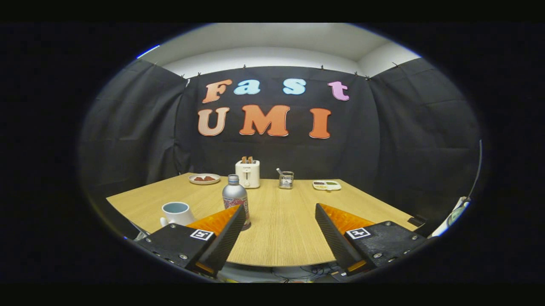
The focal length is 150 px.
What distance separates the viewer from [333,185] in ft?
2.35

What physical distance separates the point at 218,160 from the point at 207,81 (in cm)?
108.0

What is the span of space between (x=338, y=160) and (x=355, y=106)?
0.57m

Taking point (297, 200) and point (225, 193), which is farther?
point (297, 200)

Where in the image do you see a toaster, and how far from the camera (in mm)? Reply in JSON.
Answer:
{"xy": [248, 173], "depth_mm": 662}

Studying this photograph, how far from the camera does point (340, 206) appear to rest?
44.6 cm

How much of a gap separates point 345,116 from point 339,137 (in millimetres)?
217

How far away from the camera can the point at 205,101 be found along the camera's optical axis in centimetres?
102.8

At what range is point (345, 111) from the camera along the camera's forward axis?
0.93 m

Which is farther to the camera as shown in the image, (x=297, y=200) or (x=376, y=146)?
(x=376, y=146)

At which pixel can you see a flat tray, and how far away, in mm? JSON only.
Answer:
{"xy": [326, 185], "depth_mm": 733}

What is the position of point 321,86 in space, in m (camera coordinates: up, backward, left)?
(0.771, -0.926, -0.328)

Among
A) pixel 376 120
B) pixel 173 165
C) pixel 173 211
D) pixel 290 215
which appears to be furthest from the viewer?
pixel 173 165

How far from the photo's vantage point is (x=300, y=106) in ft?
3.10

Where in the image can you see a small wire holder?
(286, 179)

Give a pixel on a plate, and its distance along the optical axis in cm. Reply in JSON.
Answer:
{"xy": [204, 179], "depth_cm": 74.9}

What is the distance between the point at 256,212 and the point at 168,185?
54.6 centimetres

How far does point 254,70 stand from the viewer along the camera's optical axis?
963 millimetres

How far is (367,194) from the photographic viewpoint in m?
0.55

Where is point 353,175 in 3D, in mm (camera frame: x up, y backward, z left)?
(-143, -956, -523)

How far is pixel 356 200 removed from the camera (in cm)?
49.2

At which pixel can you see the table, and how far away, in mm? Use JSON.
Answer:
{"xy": [281, 229], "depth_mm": 299}
